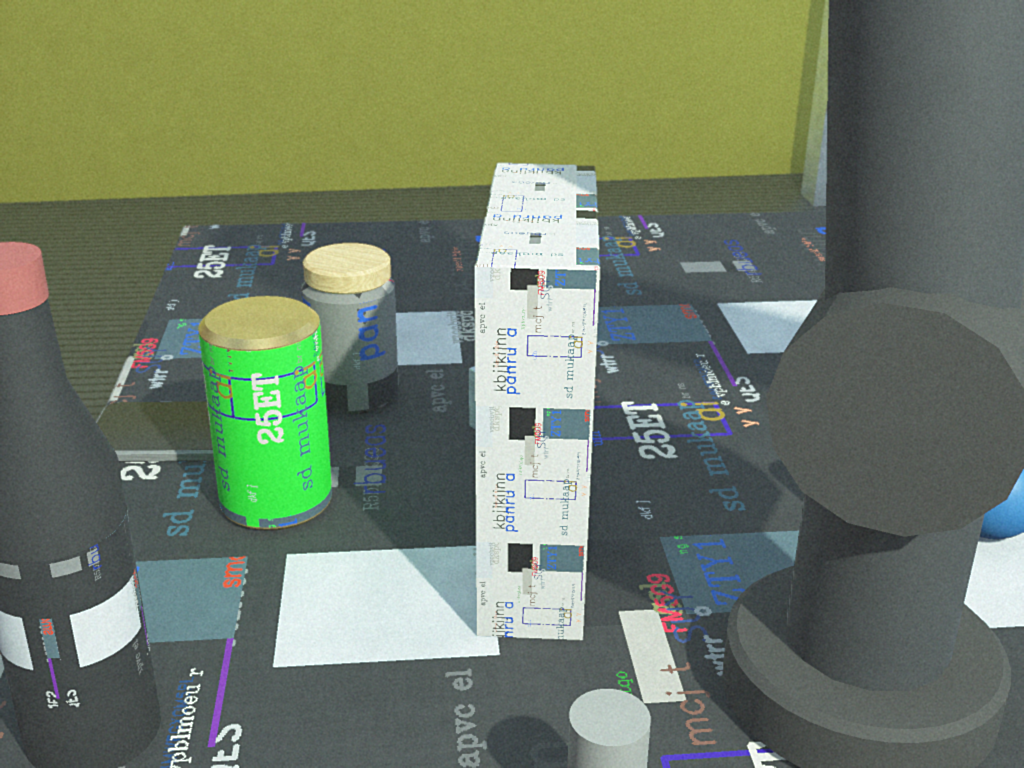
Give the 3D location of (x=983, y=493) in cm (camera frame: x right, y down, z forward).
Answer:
(17.6, 4.1, 44.5)

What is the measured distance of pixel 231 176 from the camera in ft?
11.98

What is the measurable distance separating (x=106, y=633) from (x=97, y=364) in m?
2.27

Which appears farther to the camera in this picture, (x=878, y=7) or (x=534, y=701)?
(x=534, y=701)

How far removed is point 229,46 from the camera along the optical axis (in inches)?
136.88

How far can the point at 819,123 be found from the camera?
3537 mm

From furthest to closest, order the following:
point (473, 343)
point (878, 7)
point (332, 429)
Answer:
point (473, 343)
point (332, 429)
point (878, 7)

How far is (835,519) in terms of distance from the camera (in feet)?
1.64

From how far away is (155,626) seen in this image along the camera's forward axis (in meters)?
0.61

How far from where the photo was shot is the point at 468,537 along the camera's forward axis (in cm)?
68.6

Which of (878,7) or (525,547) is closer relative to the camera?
(878,7)

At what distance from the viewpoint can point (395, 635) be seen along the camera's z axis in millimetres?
608

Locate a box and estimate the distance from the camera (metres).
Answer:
(535, 398), 0.543 metres

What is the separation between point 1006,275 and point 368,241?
0.74 m

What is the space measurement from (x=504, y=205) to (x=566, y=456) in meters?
0.13

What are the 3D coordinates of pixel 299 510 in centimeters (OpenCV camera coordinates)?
(-12.2, 7.3, 68.5)

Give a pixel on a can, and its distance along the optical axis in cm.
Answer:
[267,411], 65.0 cm

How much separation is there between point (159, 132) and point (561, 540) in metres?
3.27

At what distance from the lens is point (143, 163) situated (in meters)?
3.60
